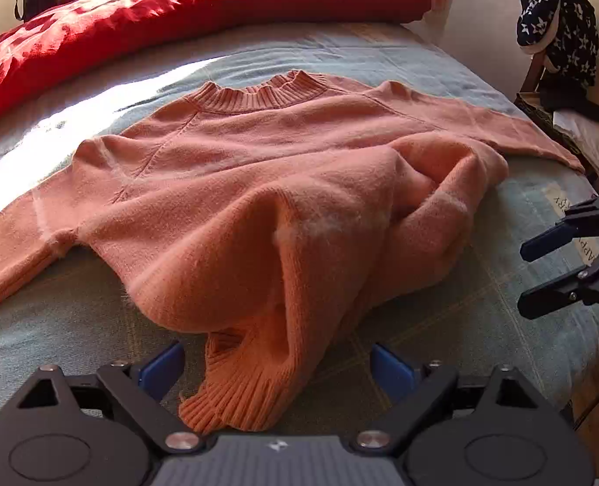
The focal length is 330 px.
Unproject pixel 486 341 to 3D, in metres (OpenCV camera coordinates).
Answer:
(0.167, 0.082, 0.243)

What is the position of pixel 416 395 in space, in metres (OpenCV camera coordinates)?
(0.031, 0.039, 0.074)

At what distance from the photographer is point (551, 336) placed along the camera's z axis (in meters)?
0.252

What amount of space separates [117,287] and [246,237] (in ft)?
0.494

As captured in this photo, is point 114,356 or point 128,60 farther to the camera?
point 128,60

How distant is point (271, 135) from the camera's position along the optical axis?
1.118 feet

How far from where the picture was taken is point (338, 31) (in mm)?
613

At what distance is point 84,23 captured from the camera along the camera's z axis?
412 millimetres

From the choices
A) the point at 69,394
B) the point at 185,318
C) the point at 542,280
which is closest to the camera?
the point at 69,394

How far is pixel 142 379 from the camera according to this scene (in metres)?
0.089

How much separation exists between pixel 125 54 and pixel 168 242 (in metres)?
0.535

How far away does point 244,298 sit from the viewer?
0.559ft

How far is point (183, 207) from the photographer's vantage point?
0.726 ft

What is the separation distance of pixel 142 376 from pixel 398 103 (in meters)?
0.456

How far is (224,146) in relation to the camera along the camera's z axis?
0.320 metres

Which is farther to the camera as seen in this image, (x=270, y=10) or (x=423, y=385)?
(x=270, y=10)

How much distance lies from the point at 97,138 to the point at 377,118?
0.340 metres

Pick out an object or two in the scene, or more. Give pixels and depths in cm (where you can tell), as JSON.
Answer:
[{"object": "dark star-patterned cloth", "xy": [556, 23]}, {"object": "orange-pink knit sweater", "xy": [260, 171], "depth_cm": 22.9}, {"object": "red duvet", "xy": [151, 27], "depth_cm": 46.1}]
